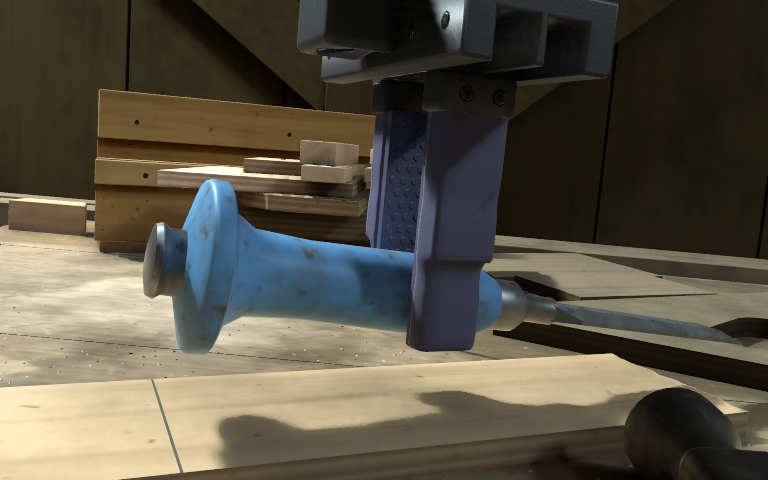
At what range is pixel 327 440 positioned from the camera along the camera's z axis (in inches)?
8.09

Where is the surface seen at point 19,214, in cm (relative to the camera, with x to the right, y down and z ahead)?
(-31.3, -2.2, 61.5)

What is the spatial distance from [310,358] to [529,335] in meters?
0.121

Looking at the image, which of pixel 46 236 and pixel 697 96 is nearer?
pixel 46 236

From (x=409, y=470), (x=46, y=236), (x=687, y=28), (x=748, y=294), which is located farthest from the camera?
(x=687, y=28)

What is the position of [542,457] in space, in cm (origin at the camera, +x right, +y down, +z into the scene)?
(5.0, 6.8, 22.4)

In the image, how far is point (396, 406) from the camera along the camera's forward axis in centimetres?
23.7

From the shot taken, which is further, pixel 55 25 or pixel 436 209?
pixel 55 25

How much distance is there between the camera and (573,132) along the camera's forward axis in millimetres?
955

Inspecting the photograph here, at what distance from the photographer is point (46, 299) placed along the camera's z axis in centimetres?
38.2

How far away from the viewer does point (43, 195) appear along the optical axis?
100.6 centimetres

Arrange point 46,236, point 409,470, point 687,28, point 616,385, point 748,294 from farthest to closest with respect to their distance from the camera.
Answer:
point 687,28, point 46,236, point 748,294, point 616,385, point 409,470

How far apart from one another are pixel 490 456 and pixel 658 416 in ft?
0.164

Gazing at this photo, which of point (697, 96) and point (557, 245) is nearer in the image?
point (557, 245)

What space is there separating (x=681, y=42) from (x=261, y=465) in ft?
2.994

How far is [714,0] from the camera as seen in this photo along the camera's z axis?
925 mm

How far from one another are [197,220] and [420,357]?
156 mm

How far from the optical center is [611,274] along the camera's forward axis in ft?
1.860

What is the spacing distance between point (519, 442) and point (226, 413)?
90 mm

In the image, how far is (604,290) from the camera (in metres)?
0.491

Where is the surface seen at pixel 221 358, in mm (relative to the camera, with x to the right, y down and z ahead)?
(-69, 50, 304)

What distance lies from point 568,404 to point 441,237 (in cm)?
8.6

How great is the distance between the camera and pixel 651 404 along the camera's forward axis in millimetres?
207
